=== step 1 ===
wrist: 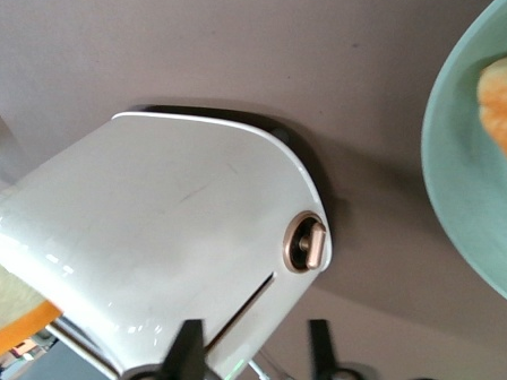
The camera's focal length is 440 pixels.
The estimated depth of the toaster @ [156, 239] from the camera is 0.225 meters.
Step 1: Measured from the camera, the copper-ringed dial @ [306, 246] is 0.269 meters away.
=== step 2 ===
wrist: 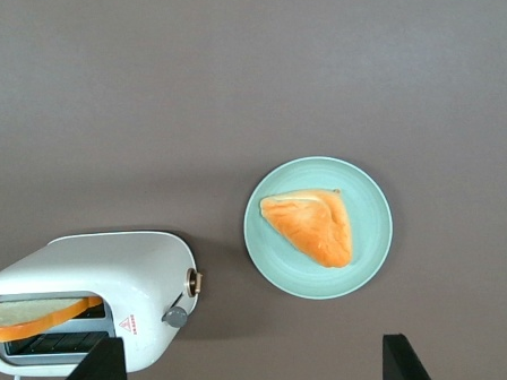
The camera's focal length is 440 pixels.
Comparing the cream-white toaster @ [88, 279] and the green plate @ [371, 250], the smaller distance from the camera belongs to the cream-white toaster.
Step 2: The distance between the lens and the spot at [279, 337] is 0.649 meters.
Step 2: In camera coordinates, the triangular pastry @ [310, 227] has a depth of 0.564 meters.
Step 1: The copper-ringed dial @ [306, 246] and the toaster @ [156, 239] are 0.094 meters apart.
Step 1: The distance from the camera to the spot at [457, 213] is 0.213 meters.
